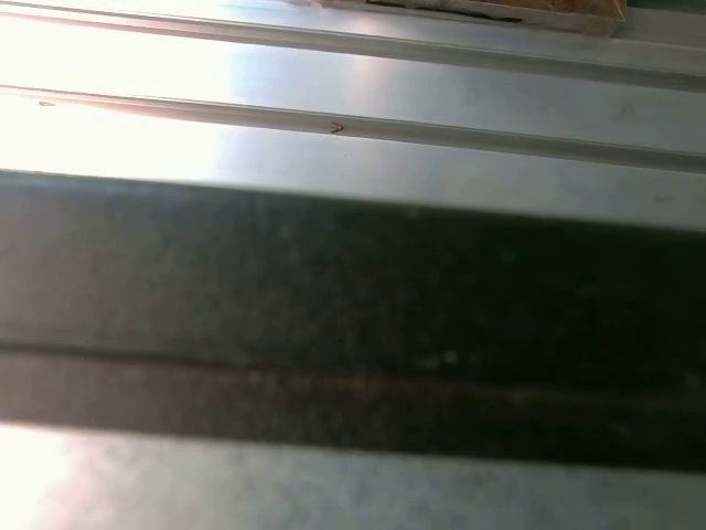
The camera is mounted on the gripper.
Prompt: What's the length of the vector from the spot at pixel (538, 38) to the spot at pixel (286, 136), in m?
Response: 0.128

Prompt: i need the depth for the spot at pixel (328, 167)
(Unit: m)
Response: 0.199

Prompt: Can you estimate how far the spot at pixel (418, 145) is from the spot at pixel (648, 57), in m?
Response: 0.118

Prompt: If I drew a straight line from the spot at pixel (328, 167) to the spot at pixel (676, 109), how long would it be, in m?
Response: 0.166

